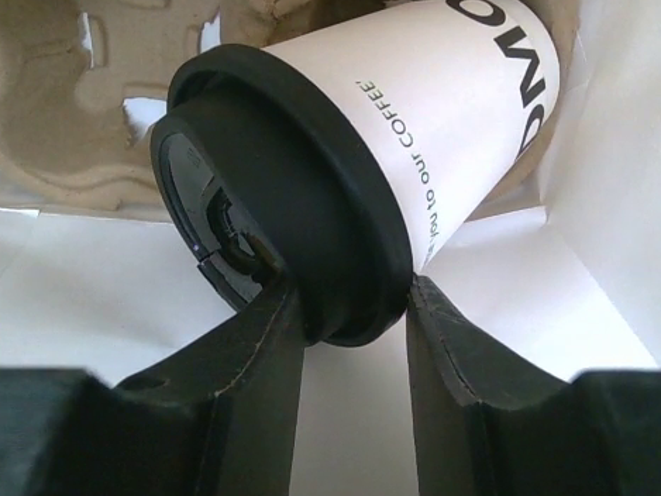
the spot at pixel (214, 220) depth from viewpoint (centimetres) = 17
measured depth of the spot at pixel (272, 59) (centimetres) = 13
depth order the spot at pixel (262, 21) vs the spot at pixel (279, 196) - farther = spot at pixel (262, 21)
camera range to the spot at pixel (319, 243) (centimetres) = 13
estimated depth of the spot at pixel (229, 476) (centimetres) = 7
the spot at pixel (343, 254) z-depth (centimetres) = 13
